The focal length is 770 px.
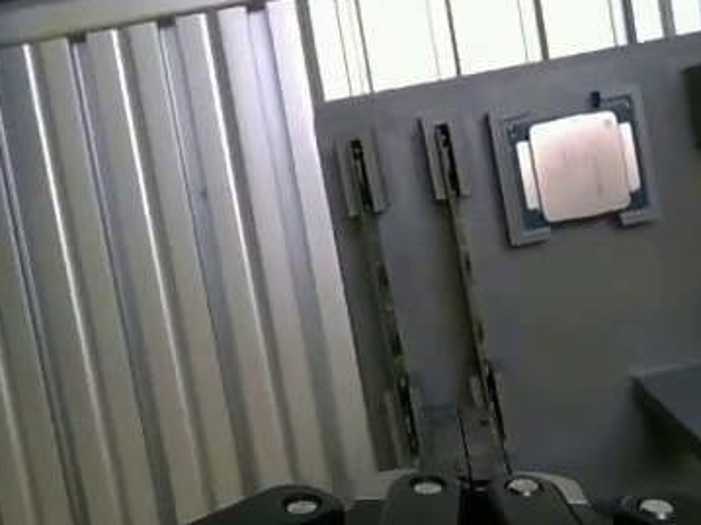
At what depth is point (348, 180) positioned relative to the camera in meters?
0.312

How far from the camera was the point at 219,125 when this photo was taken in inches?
13.43

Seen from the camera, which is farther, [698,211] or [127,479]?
[127,479]

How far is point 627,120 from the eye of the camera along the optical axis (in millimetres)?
315

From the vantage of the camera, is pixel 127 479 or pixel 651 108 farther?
pixel 127 479

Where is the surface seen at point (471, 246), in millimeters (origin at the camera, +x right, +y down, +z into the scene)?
(53, -7, 335)

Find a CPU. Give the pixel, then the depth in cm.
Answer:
(580, 164), 31.4 cm

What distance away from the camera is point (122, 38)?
340 mm

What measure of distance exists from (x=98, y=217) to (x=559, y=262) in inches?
8.09

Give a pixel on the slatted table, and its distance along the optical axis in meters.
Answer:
(163, 299), 0.352 meters

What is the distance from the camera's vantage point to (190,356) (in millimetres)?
355

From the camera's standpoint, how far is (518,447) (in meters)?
0.344

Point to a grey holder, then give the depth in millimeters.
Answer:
(590,356), 338 millimeters

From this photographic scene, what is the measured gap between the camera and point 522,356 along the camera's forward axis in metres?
0.339

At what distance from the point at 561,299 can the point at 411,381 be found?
0.075m

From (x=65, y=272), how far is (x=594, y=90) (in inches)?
9.71

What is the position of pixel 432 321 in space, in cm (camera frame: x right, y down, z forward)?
(3.6, 2.5, 34.0)

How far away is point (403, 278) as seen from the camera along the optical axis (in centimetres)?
33.9

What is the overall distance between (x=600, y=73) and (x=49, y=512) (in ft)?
1.039
